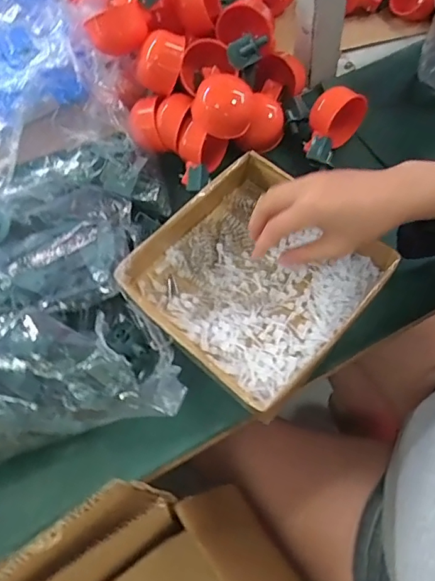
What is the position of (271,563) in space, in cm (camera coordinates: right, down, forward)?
(5.8, 28.5, 54.2)

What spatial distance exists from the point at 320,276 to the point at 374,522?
0.961ft

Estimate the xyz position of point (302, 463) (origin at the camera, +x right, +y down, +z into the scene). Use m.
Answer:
(0.104, 0.208, 0.611)

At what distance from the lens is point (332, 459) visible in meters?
0.610

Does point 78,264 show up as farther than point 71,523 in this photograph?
Yes

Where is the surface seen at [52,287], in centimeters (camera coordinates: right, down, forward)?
(-14.3, -0.4, 43.8)

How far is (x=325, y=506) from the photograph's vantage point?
1.926 ft

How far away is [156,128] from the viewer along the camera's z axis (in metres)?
0.513

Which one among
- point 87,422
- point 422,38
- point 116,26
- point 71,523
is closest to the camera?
point 71,523

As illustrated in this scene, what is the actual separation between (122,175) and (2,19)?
0.178 meters

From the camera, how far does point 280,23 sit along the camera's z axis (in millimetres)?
629

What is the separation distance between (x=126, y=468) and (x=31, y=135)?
1.261ft

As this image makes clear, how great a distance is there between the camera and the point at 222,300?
18.28 inches

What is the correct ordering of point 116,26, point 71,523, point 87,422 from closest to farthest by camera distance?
1. point 71,523
2. point 87,422
3. point 116,26

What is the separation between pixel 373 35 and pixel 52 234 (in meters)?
0.472

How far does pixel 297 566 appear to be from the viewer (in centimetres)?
56.6

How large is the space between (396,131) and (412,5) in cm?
20.1

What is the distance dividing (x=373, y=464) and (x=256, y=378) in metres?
0.260

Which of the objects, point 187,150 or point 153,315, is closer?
point 153,315

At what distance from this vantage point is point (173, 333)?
42.5 cm

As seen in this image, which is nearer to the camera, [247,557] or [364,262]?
[364,262]

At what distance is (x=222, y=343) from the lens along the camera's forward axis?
0.446 metres

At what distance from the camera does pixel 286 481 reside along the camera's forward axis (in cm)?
60.5
